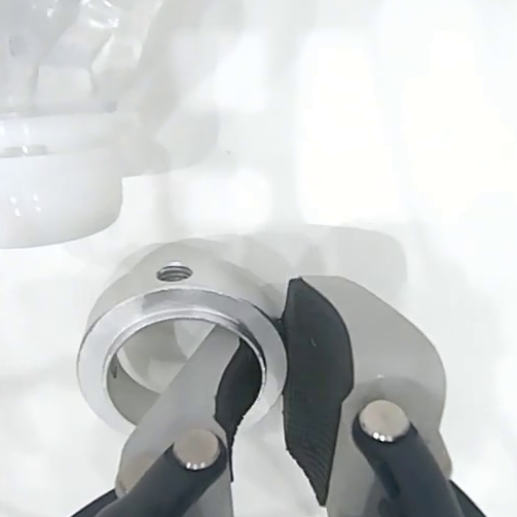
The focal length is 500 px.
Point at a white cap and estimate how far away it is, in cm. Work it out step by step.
Location: (11, 182)
Opposite edges: (16, 247), (17, 117)
Span in the image = √((17 − 16)² + (247 − 117)²) = 130 px
Physical span ≈ 1.9 cm
Depth = focal length × physical span / span in the image = 500 × 1.9 / 130 = 7.3 cm
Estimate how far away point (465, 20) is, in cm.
9.6
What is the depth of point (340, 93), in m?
0.102
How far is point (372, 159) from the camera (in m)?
0.108
